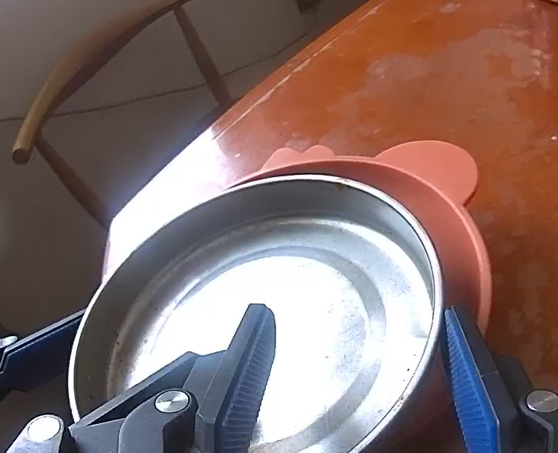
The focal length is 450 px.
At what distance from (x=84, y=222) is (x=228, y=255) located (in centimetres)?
87.2

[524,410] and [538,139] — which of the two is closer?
[524,410]

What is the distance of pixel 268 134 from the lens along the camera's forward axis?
29.0 cm

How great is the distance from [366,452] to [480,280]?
6.6 cm

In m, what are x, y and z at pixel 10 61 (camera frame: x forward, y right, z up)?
(0.724, -0.542, 0.303)

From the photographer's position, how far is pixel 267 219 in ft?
0.64

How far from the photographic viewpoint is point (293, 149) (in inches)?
10.57

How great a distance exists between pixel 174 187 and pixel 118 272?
0.12 meters

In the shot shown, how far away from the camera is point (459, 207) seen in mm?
151

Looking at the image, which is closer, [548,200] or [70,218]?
[548,200]

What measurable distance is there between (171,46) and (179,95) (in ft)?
0.38

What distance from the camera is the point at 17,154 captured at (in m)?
0.61

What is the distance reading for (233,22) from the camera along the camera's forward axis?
1.03 metres

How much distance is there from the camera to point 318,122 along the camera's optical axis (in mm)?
278

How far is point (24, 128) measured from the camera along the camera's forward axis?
63.8 centimetres

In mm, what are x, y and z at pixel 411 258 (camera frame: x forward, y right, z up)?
(149, 45, -11)

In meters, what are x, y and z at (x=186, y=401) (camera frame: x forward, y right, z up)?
(0.083, -0.019, -0.034)

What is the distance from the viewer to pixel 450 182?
0.17 metres

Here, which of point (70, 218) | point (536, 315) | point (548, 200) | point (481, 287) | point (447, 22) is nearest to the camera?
point (481, 287)

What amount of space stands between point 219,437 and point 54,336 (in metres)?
0.12

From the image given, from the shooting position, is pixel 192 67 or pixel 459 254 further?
pixel 192 67

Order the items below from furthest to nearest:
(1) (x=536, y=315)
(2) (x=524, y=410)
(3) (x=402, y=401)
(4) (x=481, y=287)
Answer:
(1) (x=536, y=315), (4) (x=481, y=287), (3) (x=402, y=401), (2) (x=524, y=410)

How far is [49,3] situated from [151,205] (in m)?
0.71
